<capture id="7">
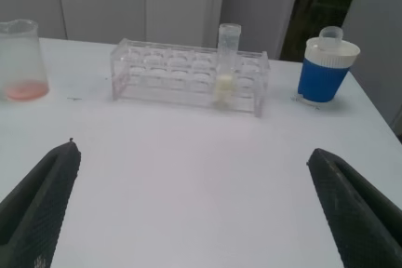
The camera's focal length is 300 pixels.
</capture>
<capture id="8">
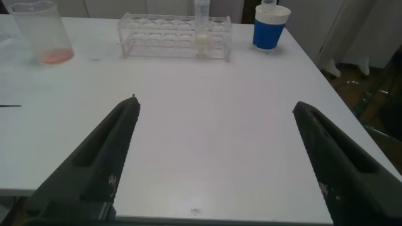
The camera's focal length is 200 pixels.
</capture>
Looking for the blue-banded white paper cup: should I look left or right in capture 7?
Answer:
right
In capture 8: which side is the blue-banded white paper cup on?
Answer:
right
